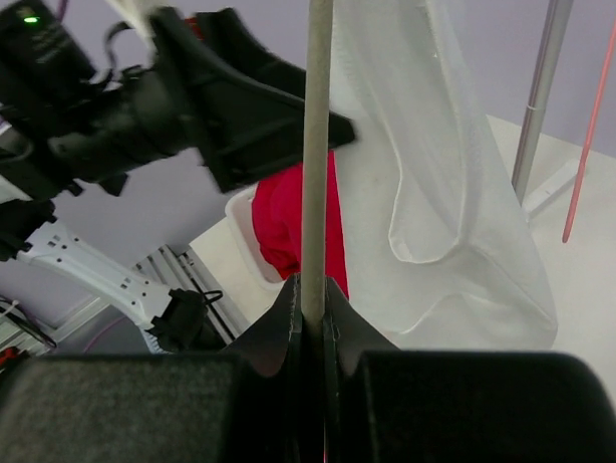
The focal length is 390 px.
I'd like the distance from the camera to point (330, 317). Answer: 103 mm
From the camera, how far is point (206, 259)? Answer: 847 mm
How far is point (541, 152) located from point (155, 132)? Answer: 769 mm
